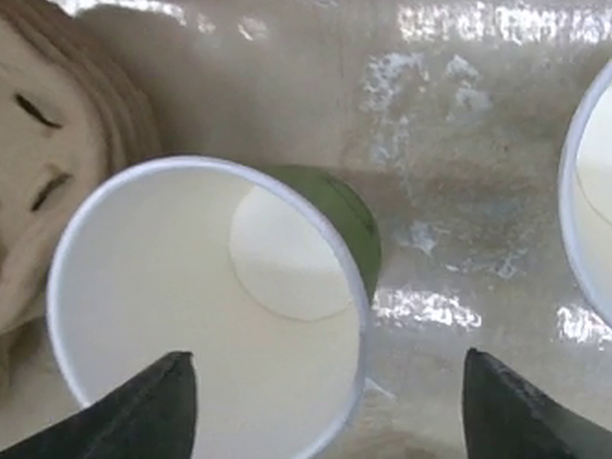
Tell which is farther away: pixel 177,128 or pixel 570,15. pixel 177,128
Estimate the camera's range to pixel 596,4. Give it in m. 0.25
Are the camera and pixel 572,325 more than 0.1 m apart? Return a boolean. True
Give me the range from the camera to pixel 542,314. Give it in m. 0.27
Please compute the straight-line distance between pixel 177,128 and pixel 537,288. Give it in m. 0.16
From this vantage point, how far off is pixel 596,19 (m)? 0.25
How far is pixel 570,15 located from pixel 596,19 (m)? 0.01
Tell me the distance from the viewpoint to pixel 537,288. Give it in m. 0.27
